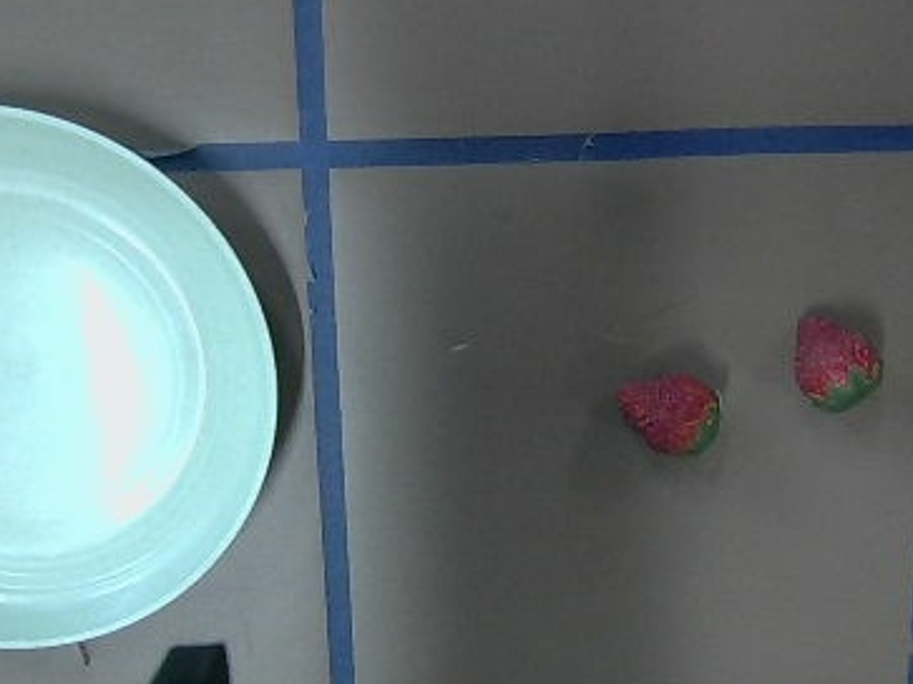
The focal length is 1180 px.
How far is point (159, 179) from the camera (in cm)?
39.9
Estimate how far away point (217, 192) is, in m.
0.426
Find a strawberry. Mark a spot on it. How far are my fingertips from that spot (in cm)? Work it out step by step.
Where the fingertips would meet: pixel (582, 671), depth ~ 15.9 cm
Strawberry: pixel (670, 408), depth ~ 42.9 cm
Ahead = object depth - fingertip depth = 42.9 - 15.9 = 27.0 cm
Right of the fingertips ~ 5.1 cm
Down from the fingertips ~ -3.0 cm
Straight-line distance = sqrt(ahead**2 + right**2 + down**2) = sqrt(27.0**2 + 5.1**2 + (-3.0)**2) = 27.6 cm
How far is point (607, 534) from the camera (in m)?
0.468
